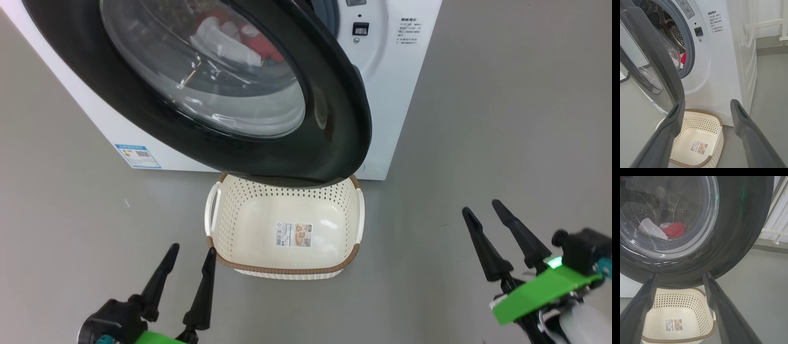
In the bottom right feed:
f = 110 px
Q1. Distance from camera: which is greater, the point at 697,316 or the point at 633,228?
A: the point at 697,316
B: the point at 633,228
A1. A

Q2. quick q: the point at 766,245 under 90 cm from the cam?
A: Yes
B: No
A2. B

Q3. For the log: distance between the point at 766,245 and the point at 716,190?
A: 128.4 cm
B: 58.9 cm
A3. A

Q4. What's the range from the camera to the point at 748,287?
A: 86.2 cm
B: 123.6 cm
A4. A

Q5. What's the camera's distance to the point at 768,315?
A: 191.1 cm
B: 71.2 cm
C: 116.7 cm
D: 43.5 cm
A5. B

